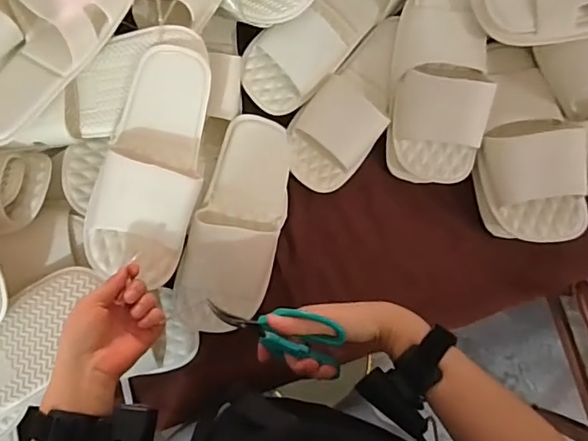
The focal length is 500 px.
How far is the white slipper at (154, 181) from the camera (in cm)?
55.5
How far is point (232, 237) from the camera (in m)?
0.583
